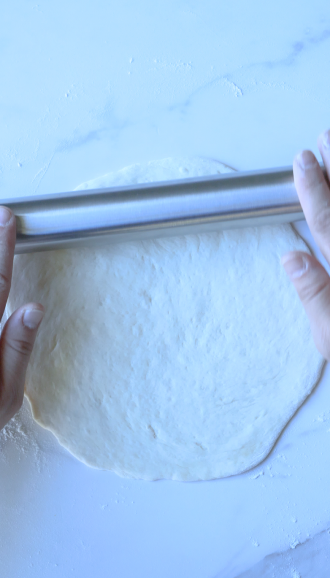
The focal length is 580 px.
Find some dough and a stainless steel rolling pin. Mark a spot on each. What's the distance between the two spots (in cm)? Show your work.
Dough: pixel (168, 345), depth ~ 54.8 cm
Stainless steel rolling pin: pixel (154, 211), depth ~ 51.0 cm
Gap across the image ~ 12.3 cm
Depth gap = 54.8 - 51.0 = 3.8 cm
Straight-line distance = sqrt(gap across the image**2 + depth gap**2) = sqrt(12.3**2 + 3.8**2) = 12.9 cm
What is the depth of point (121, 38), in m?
0.619
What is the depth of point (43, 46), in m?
0.621
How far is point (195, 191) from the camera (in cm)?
51.1
